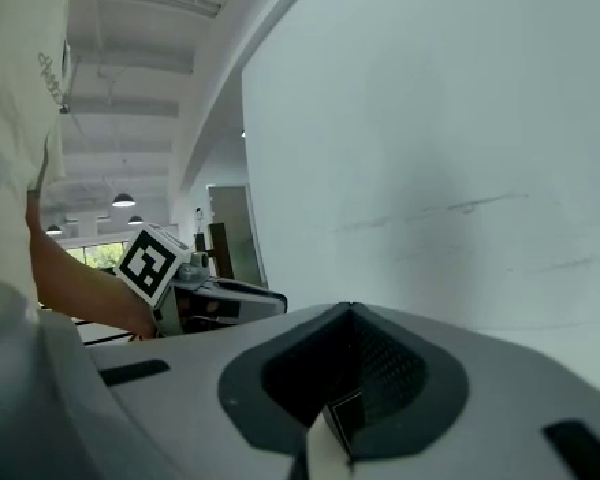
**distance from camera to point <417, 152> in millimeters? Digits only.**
377

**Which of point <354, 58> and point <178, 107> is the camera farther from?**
point <178, 107>

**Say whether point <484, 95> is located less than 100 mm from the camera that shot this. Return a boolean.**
false

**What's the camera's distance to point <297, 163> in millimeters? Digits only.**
731

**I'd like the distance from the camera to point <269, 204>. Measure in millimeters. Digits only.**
944

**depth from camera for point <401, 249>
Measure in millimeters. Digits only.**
462

